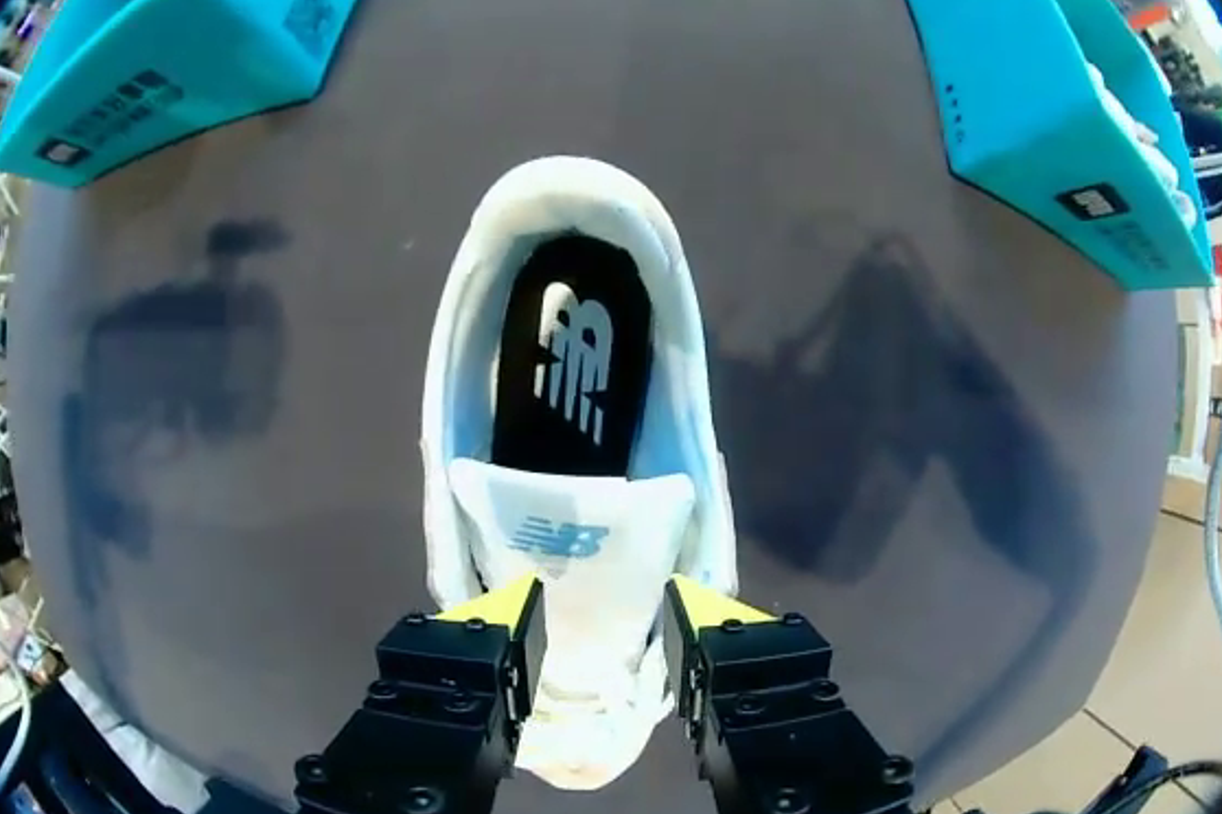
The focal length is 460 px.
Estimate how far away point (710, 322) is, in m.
0.219
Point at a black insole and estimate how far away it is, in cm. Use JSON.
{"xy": [579, 324], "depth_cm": 17.0}
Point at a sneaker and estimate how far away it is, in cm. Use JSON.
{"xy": [568, 440], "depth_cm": 17.8}
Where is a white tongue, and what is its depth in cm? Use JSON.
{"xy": [603, 537], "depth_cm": 11.7}
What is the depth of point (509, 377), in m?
0.175
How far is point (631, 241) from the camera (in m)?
0.109
